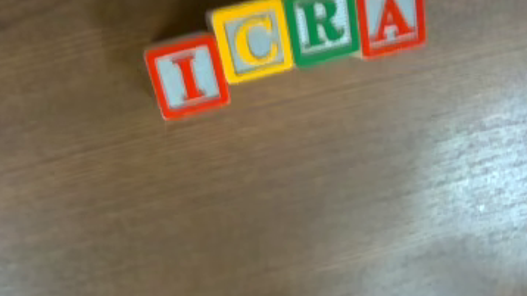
Could you tell me whether the red-faced block at 192,92 would fit into a gap 4cm wide? True or false?
Answer:
True
What distance separates the red-faced block at 192,92 from the cube at 320,5?
Answer:
6.4cm
How far away does the red-faced block at 192,92 sit from the point where this was shot?
Answer:
20.2cm
